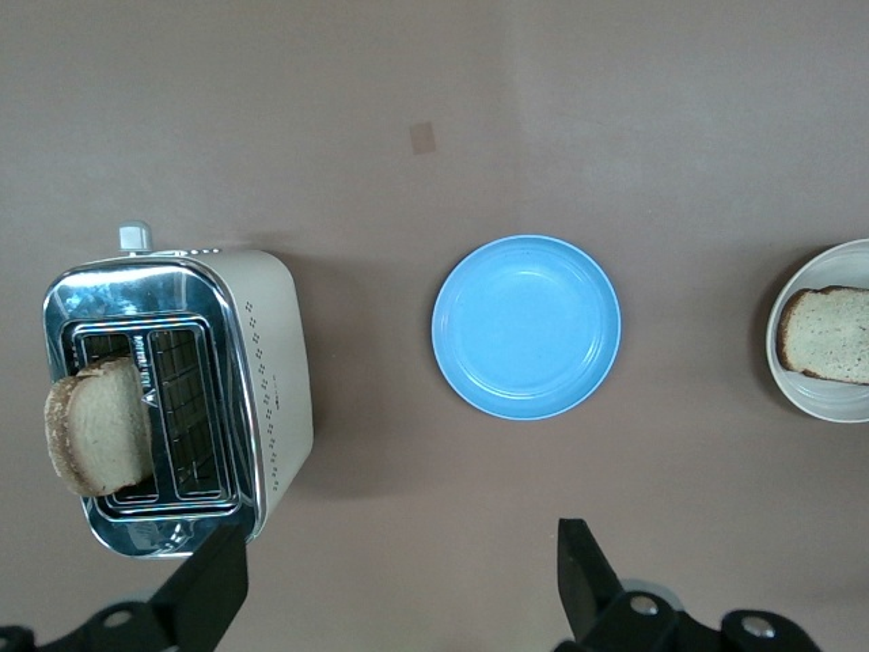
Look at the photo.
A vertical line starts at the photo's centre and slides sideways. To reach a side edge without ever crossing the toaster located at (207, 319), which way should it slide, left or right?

right

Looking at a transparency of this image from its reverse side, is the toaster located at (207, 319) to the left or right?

right

